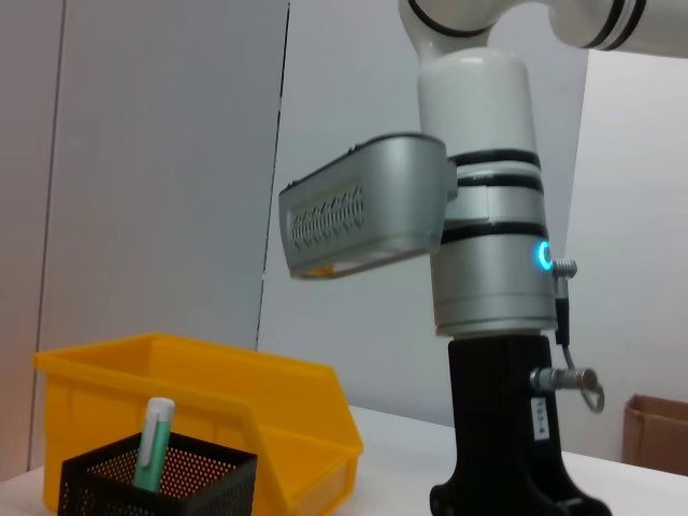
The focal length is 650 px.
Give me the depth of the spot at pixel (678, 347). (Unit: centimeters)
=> 247.3 cm
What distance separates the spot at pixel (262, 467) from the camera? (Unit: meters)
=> 0.410 m
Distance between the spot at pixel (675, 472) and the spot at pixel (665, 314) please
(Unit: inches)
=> 22.5 in
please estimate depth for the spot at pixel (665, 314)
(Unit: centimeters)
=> 248.1 cm
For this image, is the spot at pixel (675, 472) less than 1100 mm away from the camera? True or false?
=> false
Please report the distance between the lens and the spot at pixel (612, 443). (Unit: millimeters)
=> 2555 mm
